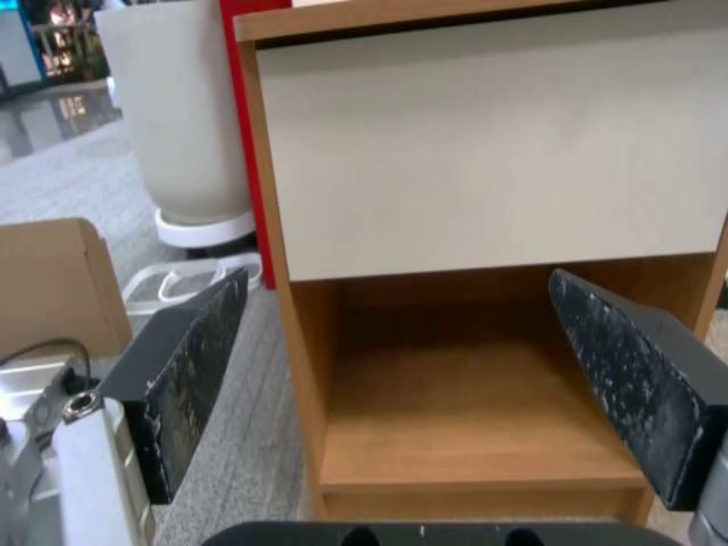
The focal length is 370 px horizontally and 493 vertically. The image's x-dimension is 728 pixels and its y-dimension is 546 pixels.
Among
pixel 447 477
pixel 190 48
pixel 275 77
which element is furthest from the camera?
pixel 190 48

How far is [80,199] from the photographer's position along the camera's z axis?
5.193 feet

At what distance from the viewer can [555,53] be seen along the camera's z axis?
25.4 cm

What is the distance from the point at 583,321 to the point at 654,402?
26mm

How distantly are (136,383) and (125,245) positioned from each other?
131.9 cm

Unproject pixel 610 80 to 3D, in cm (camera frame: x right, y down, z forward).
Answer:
(17.3, -10.2, 25.9)

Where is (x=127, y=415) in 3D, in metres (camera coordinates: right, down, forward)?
(-0.048, 0.022, 0.074)

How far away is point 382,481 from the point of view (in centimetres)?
42.7

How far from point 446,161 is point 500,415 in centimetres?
30.6

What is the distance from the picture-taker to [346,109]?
0.273m

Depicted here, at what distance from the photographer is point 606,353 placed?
0.096 m

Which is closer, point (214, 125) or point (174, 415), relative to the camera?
point (174, 415)

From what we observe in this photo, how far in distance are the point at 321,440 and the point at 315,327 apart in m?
0.104

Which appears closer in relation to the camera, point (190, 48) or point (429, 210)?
point (429, 210)

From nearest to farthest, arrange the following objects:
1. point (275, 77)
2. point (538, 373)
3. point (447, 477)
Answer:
point (275, 77), point (447, 477), point (538, 373)

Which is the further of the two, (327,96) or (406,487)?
(406,487)

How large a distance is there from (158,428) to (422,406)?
457 mm

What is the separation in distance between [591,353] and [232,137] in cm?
93.3

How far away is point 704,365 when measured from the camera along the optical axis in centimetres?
7.7

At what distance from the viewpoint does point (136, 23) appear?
76.5 cm

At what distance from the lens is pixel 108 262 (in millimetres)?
744

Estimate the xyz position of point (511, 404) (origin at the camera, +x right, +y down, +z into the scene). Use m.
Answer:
(0.196, 0.132, 0.495)

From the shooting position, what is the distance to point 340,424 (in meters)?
0.491
